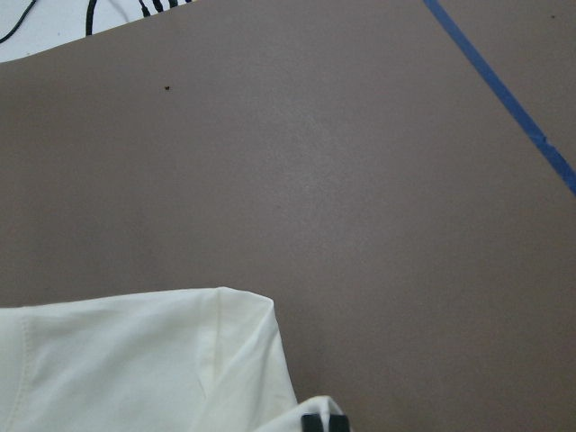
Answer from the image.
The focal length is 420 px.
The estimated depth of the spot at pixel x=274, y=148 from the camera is 0.279 m.
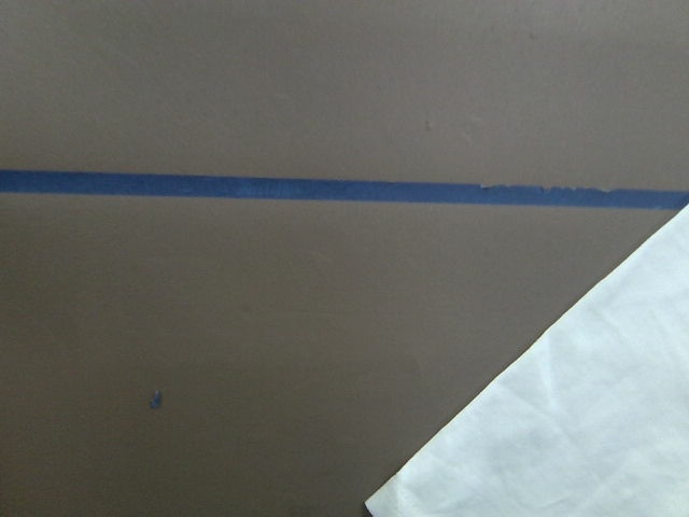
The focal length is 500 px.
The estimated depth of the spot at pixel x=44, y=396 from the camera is 0.223 m.
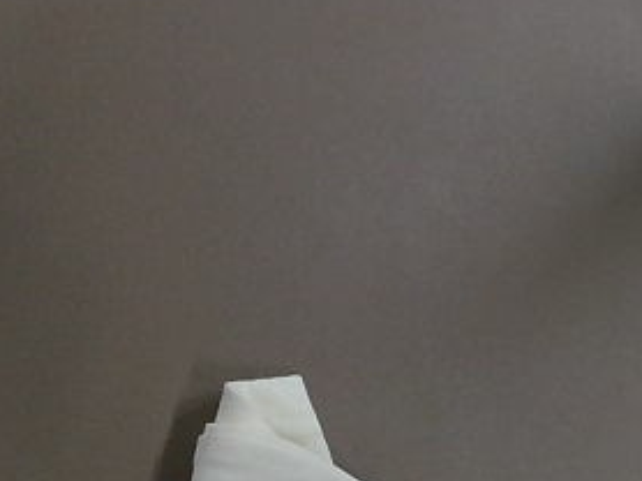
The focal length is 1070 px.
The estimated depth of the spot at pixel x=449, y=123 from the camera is 0.385 m.
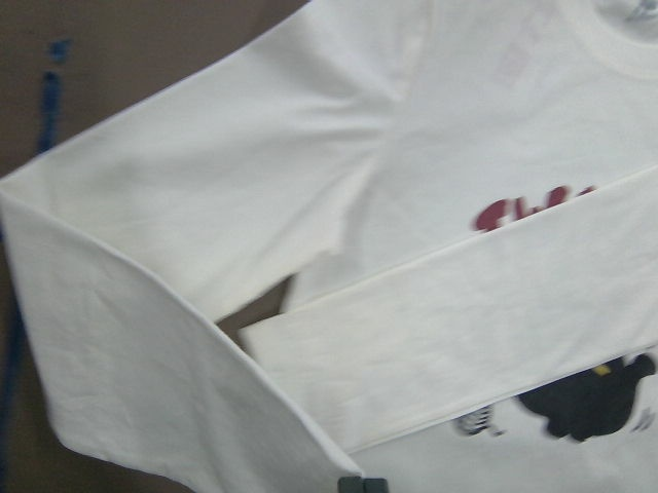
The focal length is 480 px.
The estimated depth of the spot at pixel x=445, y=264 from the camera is 0.341 m.
